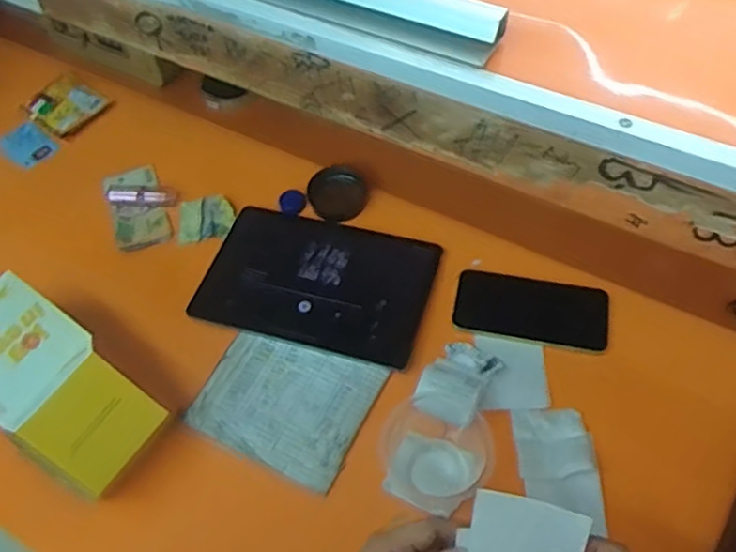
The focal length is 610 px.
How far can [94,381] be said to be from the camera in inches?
21.10

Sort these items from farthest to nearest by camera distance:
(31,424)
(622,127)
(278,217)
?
1. (278,217)
2. (31,424)
3. (622,127)

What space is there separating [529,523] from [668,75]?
564mm

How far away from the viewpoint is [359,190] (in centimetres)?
74.5

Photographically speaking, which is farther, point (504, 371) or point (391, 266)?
point (391, 266)

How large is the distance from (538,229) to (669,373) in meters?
0.215

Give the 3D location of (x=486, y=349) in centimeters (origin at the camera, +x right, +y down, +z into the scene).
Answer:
(12.2, 7.5, 62.9)

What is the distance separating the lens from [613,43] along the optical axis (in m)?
0.711

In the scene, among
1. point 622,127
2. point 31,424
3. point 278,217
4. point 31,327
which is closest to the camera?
point 622,127

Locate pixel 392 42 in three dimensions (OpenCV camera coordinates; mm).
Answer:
(15, -140, 369)

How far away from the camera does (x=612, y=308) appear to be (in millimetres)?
655

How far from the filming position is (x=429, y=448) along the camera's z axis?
570 mm

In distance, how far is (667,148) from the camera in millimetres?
314

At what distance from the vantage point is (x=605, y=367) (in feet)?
2.003

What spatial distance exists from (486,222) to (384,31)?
0.389 meters

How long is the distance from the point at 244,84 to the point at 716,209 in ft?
1.058

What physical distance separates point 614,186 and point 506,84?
83 mm

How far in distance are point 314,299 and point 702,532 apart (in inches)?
16.40

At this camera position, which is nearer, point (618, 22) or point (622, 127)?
point (622, 127)

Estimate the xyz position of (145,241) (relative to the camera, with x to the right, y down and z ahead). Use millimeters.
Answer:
(-268, -41, 741)

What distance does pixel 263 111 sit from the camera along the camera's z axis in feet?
2.778

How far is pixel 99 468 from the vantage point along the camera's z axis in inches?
20.81

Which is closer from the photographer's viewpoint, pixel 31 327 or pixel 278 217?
pixel 31 327
